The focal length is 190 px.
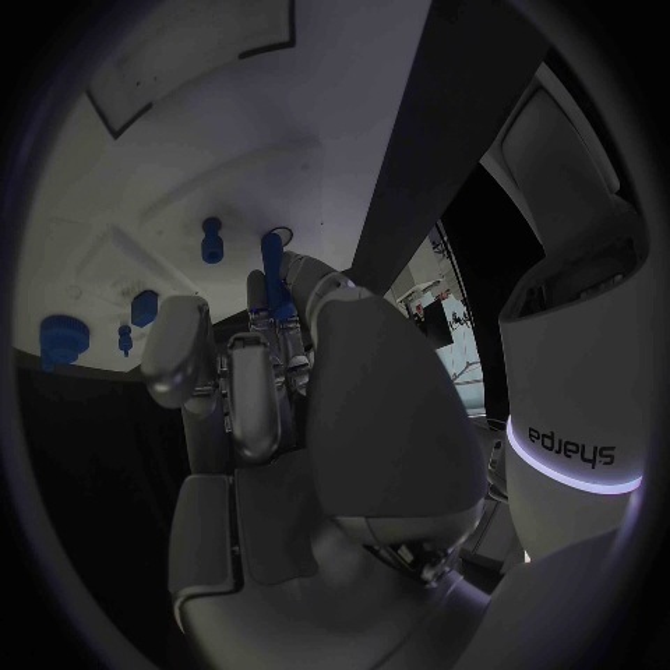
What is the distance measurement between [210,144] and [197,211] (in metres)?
0.032

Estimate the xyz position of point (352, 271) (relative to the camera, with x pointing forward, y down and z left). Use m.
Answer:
(0.261, -0.071, -0.032)

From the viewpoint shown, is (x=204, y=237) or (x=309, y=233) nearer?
(x=204, y=237)

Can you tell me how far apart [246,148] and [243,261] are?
80mm

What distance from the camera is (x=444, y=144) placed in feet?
0.345

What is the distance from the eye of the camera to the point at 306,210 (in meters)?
0.121

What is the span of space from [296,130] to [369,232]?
0.427 ft

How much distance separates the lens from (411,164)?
0.119m

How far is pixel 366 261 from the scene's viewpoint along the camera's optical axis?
25.1cm

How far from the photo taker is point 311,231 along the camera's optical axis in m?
0.143

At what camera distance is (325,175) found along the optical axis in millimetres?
106

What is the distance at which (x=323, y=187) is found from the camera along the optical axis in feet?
0.376

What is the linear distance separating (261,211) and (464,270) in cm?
125.8

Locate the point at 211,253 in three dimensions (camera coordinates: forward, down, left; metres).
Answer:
(0.091, -0.037, 0.067)

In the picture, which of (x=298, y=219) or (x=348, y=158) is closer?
(x=348, y=158)

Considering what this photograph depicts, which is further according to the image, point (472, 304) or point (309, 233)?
point (472, 304)

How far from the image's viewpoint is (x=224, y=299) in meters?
0.179

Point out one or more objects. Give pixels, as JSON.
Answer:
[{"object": "small blue plastic peg", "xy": [272, 264]}]
